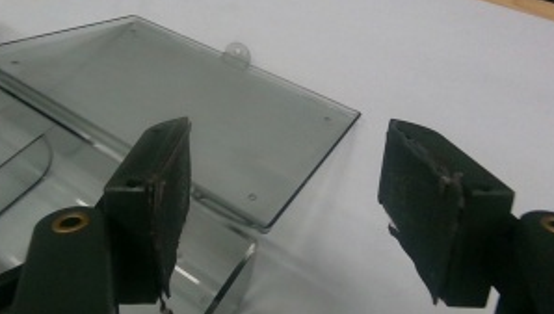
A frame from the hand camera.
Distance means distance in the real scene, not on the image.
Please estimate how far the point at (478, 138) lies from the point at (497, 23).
14.1 centimeters
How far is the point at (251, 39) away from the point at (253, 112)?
7.4 centimeters
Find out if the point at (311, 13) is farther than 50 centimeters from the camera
no
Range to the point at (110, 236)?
7.0 centimeters
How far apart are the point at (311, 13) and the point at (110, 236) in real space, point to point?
28.6 centimeters
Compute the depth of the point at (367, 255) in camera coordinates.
19.5 centimeters
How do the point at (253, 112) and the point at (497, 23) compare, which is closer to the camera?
the point at (253, 112)
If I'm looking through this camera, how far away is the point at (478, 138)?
25.1 centimeters
